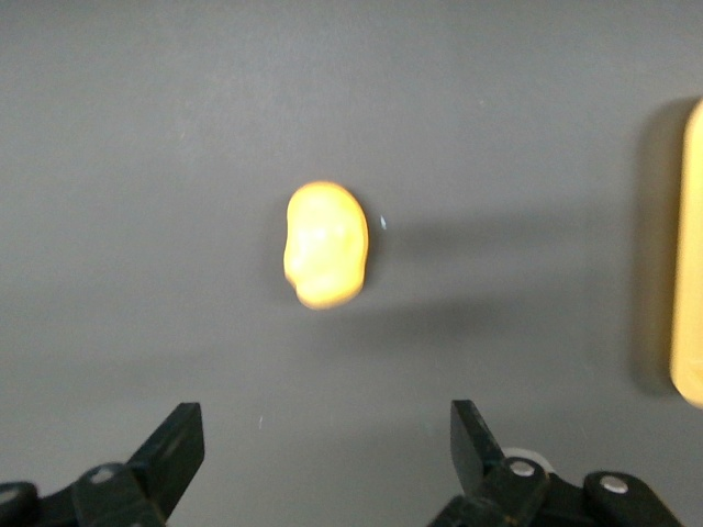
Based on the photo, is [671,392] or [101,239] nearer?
[101,239]

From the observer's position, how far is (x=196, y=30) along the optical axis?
1.049ft

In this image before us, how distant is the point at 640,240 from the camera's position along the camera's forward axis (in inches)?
14.12

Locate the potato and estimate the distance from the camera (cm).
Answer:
(325, 259), 31.5 cm

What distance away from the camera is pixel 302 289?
0.327m

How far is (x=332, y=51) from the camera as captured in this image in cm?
32.3

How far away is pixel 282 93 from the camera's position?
13.03 inches

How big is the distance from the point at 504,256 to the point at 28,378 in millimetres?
449

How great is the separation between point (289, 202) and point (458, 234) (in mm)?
144

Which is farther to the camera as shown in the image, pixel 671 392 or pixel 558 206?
pixel 671 392

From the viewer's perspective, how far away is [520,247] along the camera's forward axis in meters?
0.361

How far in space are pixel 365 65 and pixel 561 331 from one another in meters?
0.282

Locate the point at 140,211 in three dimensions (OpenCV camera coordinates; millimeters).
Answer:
(-180, -48, 355)

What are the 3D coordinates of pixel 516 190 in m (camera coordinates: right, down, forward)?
(0.133, -0.064, 0.349)

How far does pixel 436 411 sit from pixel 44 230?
1.255ft

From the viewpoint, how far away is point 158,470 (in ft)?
0.385

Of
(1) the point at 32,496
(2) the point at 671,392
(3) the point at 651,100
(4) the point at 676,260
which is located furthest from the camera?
(2) the point at 671,392

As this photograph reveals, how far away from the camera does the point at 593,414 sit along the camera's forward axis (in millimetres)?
402
